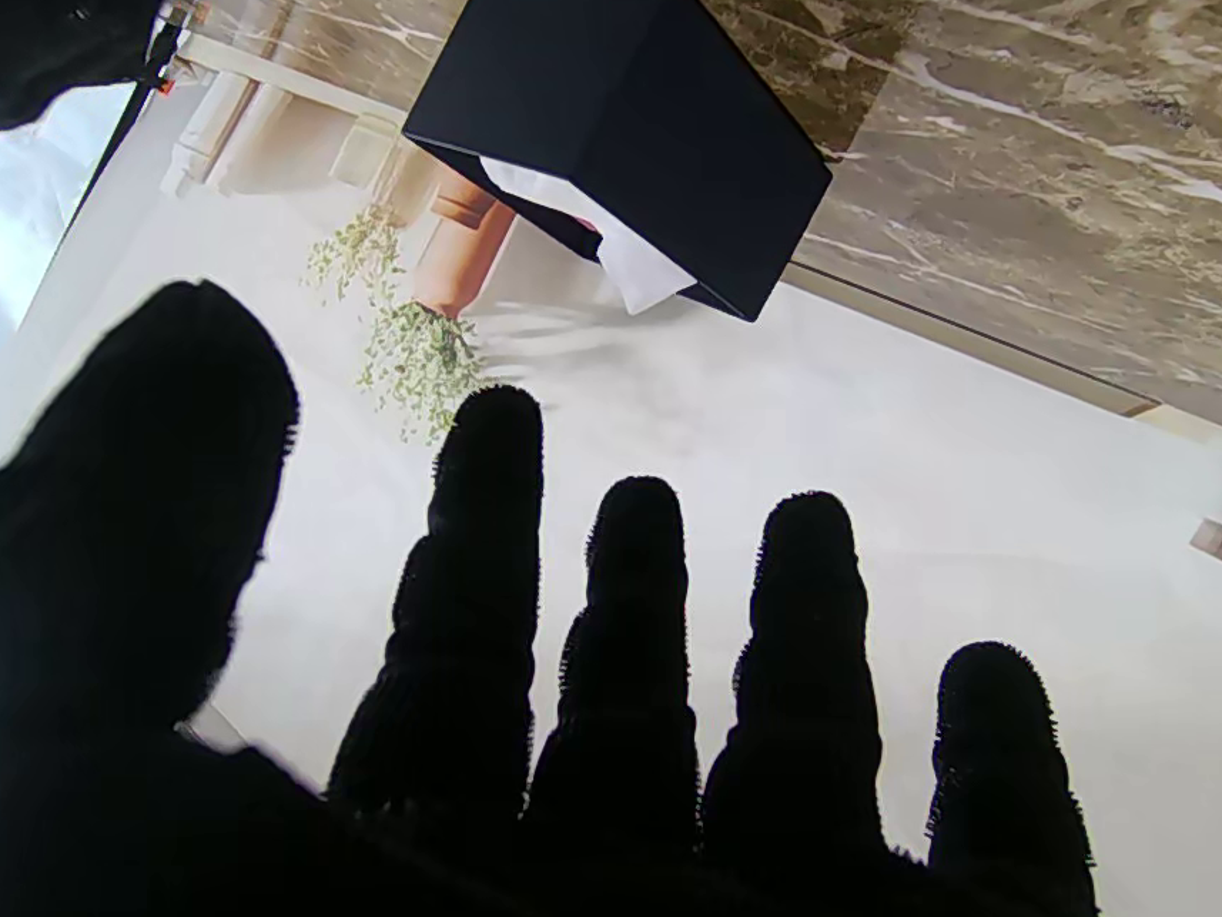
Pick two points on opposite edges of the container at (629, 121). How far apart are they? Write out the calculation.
Real size ~ 17.5 cm
Edges: (469, 0), (793, 252)
Apparent size = sqrt((793 - 469)**2 + (252 - 0)**2) = 410 px
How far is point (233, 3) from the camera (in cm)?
61.8
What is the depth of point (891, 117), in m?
0.272
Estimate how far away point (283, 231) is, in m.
0.884
